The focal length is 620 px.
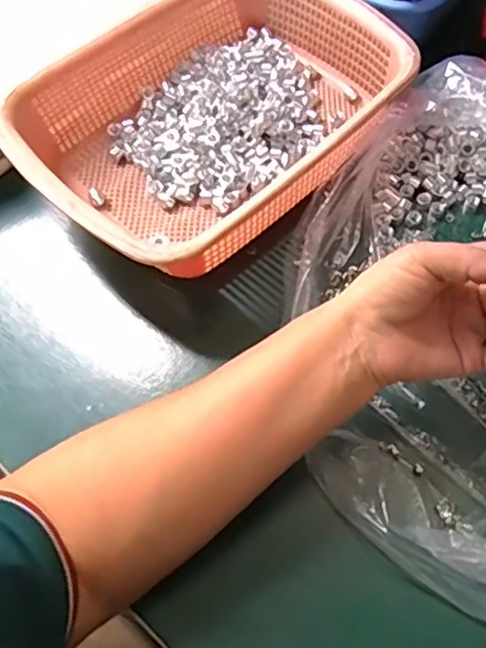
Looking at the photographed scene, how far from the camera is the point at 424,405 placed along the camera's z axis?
1.347 ft

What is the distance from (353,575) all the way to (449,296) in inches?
7.12

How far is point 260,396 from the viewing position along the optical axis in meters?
0.353

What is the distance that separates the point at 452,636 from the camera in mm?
360

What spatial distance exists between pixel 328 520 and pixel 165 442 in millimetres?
121

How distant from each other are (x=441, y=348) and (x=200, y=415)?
5.74 inches

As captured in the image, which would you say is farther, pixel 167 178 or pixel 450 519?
pixel 167 178

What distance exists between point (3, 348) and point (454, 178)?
0.369 meters

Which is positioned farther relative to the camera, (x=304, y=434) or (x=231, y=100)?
(x=231, y=100)

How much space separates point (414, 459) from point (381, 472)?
0.084 ft

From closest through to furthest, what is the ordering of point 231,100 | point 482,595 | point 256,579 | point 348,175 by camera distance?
point 482,595 → point 256,579 → point 348,175 → point 231,100

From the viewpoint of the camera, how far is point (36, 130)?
513 millimetres

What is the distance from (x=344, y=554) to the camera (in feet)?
1.272

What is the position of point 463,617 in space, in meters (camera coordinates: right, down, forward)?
(0.133, 0.175, 0.361)

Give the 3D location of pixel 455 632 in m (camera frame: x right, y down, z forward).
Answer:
(0.128, 0.183, 0.360)

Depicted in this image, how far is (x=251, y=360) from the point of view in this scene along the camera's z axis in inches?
14.45

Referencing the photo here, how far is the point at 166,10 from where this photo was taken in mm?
526

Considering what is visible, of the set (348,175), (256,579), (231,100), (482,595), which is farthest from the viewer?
(231,100)

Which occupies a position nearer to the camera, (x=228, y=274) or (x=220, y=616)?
(x=220, y=616)

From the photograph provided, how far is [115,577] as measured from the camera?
0.353m

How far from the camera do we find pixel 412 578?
0.373 meters

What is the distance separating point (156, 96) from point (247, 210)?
19.9cm

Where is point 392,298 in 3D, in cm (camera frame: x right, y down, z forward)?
(8.6, -1.5, 34.0)
